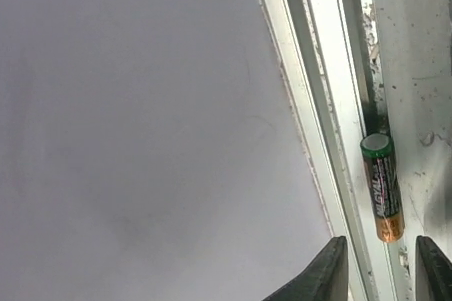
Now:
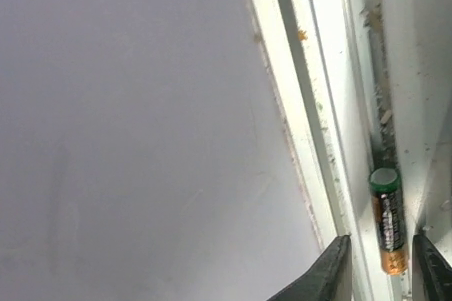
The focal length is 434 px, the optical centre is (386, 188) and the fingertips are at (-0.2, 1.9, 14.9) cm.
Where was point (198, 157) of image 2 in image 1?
[183, 92]
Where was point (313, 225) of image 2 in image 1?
[313, 178]
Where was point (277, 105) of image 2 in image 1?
[273, 47]
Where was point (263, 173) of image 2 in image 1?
[257, 117]
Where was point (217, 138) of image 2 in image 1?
[204, 75]
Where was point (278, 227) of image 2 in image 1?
[275, 176]
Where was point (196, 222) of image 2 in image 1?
[182, 159]
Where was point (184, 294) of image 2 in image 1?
[171, 229]
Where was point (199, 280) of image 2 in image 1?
[188, 217]
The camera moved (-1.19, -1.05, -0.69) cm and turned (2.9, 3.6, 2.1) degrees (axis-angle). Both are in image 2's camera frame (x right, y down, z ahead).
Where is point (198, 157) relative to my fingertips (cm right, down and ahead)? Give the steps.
Match in image 1: (183, 92)
Lens distortion: small
With the camera's turn undone = (183, 92) rotated by (-2.9, -3.6, -2.1) degrees = (148, 120)
Disparity in x = 148 - 198 = -50 px
Pixels from centre = 148 - 386 = -238 px
Depth = (focal length * move right - pixels from centre * move ahead) / disparity = (434 * (-1.19) - (-238) * (-0.69)) / (-50) = (-516.46 - 164.22) / (-50) = -680.68 / (-50) = 13.6 cm
Right of the camera = (x - centre x) * depth / focal length = (198 - 386) * 13.6 / 434 = -5.9 cm
Down from the camera = (y - centre y) * depth / focal length = (157 - 188) * 13.6 / 434 = -1.0 cm
Offset = (right, down, depth) - fingertips = (-5.9, -1.0, 13.6) - (-0.2, 1.9, 14.9) = (-5.7, -2.9, -1.3) cm
Between the fingers? no
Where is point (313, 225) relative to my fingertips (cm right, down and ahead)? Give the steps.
Match in image 1: (313, 178)
Lens distortion: small
With the camera's turn undone = (313, 178) rotated by (-2.9, -3.6, -2.1) degrees = (285, 203)
Disparity in x = 285 - 313 = -28 px
Pixels from centre = 285 - 386 = -101 px
Depth = (focal length * move right - pixels from centre * move ahead) / disparity = (434 * (-1.19) - (-101) * (-0.69)) / (-28) = (-516.46 - 69.69) / (-28) = -586.15 / (-28) = 20.9 cm
Right of the camera = (x - centre x) * depth / focal length = (313 - 386) * 20.9 / 434 = -3.5 cm
Down from the camera = (y - centre y) * depth / focal length = (225 - 188) * 20.9 / 434 = 1.8 cm
Offset = (right, down, depth) - fingertips = (-3.5, 1.8, 20.9) - (-0.2, 1.9, 14.9) = (-3.3, -0.1, 6.0) cm
Between the fingers? no
